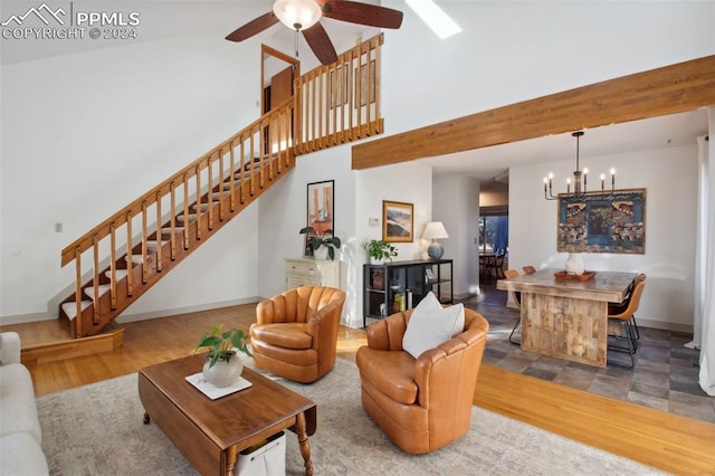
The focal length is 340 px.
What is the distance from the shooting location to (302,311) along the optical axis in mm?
3697

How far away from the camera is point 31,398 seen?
2.10 metres

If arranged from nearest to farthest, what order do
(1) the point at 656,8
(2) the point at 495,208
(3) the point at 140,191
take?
(1) the point at 656,8, (3) the point at 140,191, (2) the point at 495,208

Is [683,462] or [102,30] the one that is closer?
[683,462]

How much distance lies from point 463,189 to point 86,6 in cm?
649

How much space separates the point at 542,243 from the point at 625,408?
383cm

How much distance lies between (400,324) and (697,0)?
3.17 metres

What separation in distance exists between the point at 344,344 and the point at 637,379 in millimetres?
2959

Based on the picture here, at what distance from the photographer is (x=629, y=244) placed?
5.26 meters

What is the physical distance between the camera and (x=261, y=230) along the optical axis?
671cm

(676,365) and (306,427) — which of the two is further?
(676,365)

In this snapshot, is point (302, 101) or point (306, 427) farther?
point (302, 101)

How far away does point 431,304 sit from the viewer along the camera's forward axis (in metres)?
2.63

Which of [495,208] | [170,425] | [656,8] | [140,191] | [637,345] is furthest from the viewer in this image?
[495,208]

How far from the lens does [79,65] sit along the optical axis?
4820 millimetres

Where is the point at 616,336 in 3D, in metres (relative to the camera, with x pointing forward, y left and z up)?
(4.55, -3.41, -1.30)

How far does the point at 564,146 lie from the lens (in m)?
4.95

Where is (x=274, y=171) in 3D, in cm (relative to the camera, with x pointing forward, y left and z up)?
(568, 137, 109)

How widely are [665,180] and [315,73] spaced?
5.43 meters

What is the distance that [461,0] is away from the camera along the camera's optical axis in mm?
3678

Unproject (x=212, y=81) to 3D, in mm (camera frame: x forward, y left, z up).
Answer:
(6113, 2564, 2781)

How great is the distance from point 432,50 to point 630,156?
3.65 m

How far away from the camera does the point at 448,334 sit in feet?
7.66
